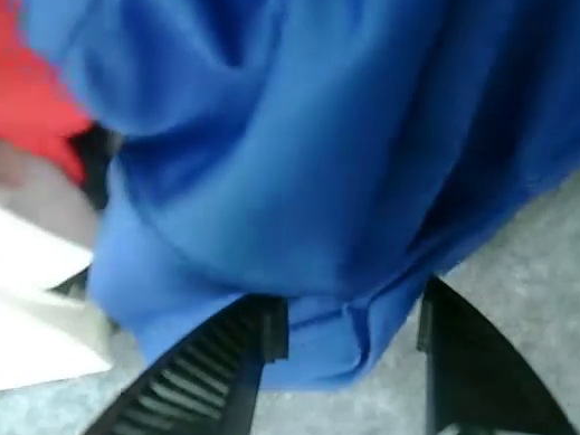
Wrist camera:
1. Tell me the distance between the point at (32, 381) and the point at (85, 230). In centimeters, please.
about 5.8 centimeters
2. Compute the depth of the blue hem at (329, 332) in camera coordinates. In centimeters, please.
about 13.8 centimeters
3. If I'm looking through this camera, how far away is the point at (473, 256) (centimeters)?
about 13.3 centimeters
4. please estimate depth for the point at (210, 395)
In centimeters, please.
about 9.2 centimeters
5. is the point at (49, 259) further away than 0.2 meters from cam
no
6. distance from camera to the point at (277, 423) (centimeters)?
about 16.2 centimeters
